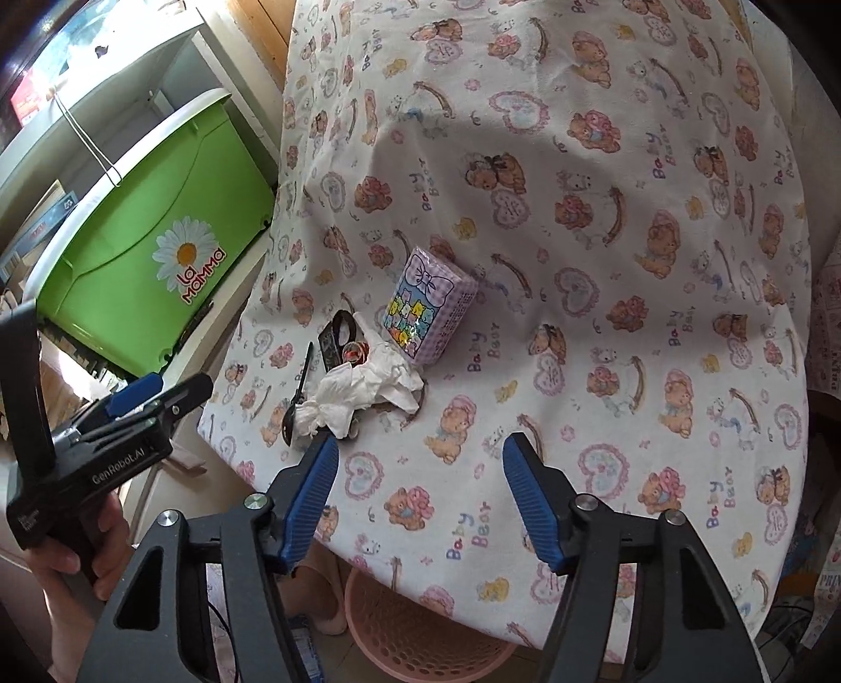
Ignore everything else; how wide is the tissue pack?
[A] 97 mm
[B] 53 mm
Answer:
B
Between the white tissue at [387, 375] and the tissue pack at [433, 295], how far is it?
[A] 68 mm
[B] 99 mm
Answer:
A
